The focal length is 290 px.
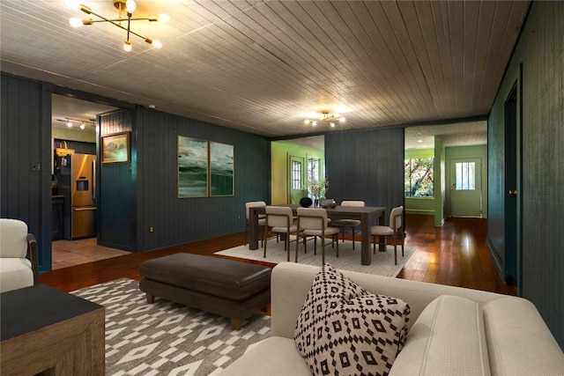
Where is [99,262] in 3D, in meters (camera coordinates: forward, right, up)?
(4.46, -2.77, -1.14)

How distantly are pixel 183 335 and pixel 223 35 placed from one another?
2611 millimetres

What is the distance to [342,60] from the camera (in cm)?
329

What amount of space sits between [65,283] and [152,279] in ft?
5.12

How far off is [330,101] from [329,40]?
6.85 ft

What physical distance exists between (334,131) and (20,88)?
6.00 meters

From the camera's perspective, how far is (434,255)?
15.7ft

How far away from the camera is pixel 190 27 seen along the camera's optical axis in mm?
2621

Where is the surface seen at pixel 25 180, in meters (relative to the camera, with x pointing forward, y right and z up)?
(3.86, -3.37, 0.10)

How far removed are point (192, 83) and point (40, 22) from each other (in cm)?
176

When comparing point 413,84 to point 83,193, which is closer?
point 413,84

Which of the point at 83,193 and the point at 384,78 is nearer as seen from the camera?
the point at 384,78

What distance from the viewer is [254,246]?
5211mm

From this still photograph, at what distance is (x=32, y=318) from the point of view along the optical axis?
149cm

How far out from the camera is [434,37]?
2795mm

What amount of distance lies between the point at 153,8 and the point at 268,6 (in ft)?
2.98

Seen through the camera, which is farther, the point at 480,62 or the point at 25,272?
the point at 480,62

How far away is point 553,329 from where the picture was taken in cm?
176

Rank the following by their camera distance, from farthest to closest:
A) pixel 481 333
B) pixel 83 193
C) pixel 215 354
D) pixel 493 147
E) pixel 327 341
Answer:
1. pixel 83 193
2. pixel 493 147
3. pixel 215 354
4. pixel 327 341
5. pixel 481 333

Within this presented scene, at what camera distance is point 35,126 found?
3.94m

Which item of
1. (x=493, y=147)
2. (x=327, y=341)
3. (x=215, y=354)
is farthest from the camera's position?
(x=493, y=147)

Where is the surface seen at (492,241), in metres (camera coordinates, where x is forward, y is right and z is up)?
(5.04, 3.60, -0.92)

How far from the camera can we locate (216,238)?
660 centimetres
